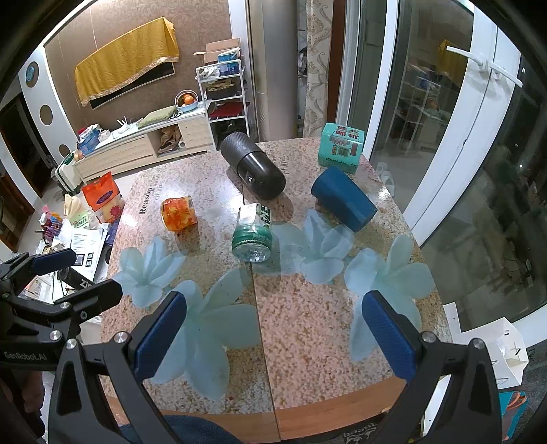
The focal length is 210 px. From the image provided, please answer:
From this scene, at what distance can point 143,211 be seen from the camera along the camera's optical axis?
436 mm

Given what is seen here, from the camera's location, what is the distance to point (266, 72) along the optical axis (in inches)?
46.25

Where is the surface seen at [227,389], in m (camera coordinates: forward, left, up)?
(0.239, 0.071, -0.232)

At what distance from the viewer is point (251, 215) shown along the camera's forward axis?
330 millimetres

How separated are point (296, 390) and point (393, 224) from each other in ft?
1.17

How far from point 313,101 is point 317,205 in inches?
50.23

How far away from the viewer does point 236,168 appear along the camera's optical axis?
42.3cm

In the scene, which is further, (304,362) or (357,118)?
(357,118)

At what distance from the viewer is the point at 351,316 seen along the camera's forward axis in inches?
11.63

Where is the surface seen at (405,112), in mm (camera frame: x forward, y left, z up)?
(1450, -1216, 1118)

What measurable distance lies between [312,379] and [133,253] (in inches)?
16.33

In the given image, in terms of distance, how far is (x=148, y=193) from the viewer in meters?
0.47

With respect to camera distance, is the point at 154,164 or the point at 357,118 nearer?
the point at 357,118

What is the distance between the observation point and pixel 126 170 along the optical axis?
1.75 metres

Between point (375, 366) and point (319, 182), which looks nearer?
point (375, 366)

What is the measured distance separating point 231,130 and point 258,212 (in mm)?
1607

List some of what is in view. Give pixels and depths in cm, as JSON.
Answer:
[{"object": "teal box", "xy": [340, 143], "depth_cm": 40.4}, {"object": "speckled table", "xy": [301, 328], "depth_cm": 29.1}, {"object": "black cylinder", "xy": [253, 169], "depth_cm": 39.1}, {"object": "orange packet", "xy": [178, 212], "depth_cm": 35.2}]

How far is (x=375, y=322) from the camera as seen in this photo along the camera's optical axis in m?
0.10
